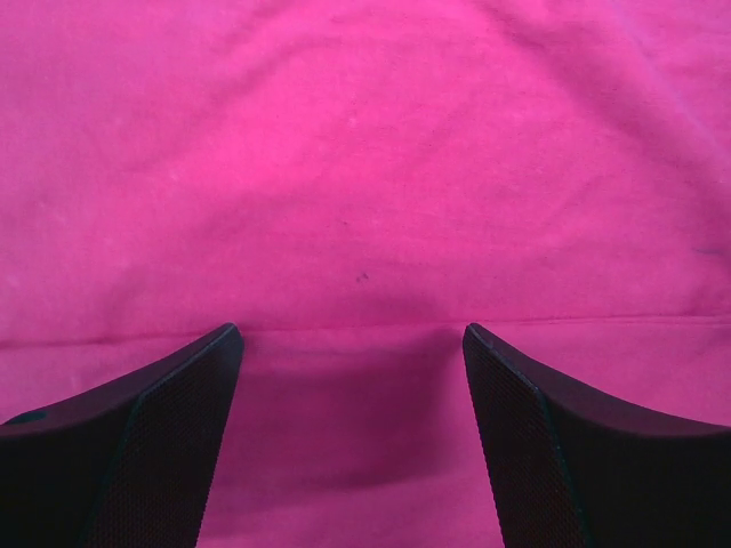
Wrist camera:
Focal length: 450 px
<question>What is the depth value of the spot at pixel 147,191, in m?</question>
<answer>I'd say 0.15 metres.</answer>
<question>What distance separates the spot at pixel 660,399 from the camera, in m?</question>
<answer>About 0.17 metres.</answer>
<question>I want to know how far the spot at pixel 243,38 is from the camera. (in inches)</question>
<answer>6 inches or so.</answer>
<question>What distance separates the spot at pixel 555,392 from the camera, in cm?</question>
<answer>It's about 9 centimetres away.</answer>
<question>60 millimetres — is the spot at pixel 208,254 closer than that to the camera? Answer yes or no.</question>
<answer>no</answer>
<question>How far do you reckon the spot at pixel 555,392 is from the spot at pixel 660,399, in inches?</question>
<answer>They're about 4 inches apart.</answer>
